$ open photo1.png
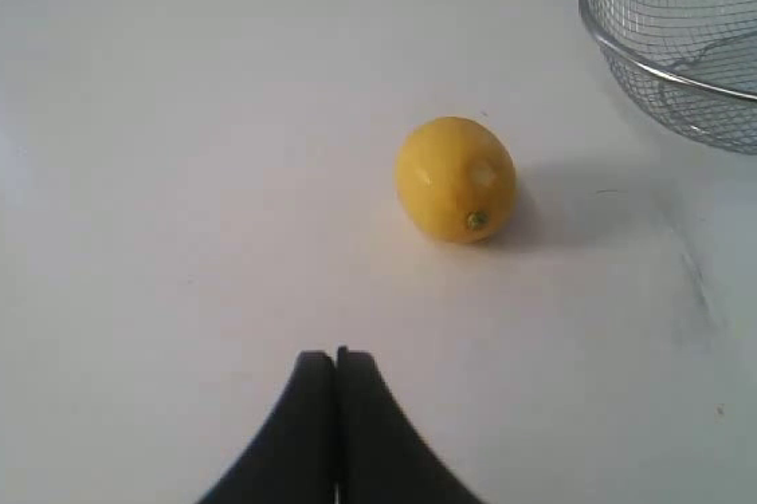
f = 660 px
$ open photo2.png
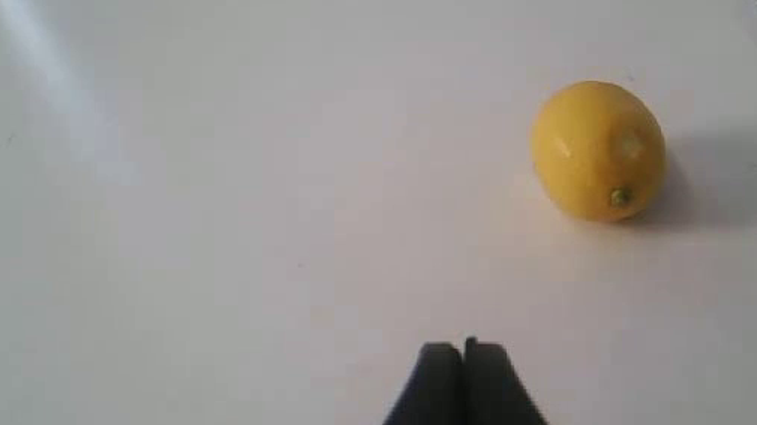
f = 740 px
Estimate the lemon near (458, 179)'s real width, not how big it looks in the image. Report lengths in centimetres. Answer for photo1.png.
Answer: roughly 5.4 centimeters
